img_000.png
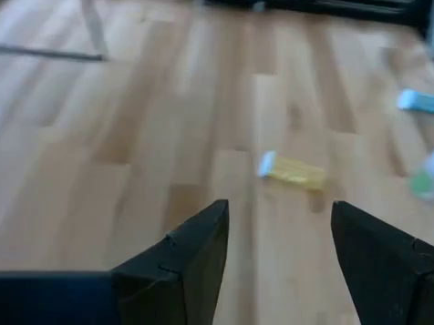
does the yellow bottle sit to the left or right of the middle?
right
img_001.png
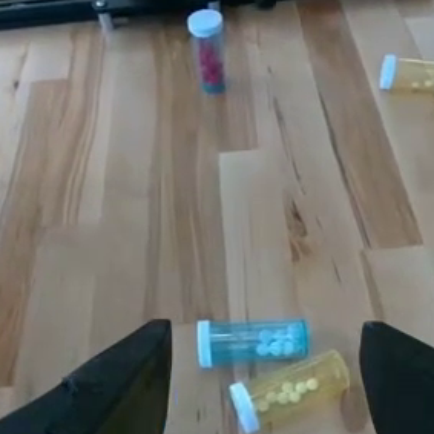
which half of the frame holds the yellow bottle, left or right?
right
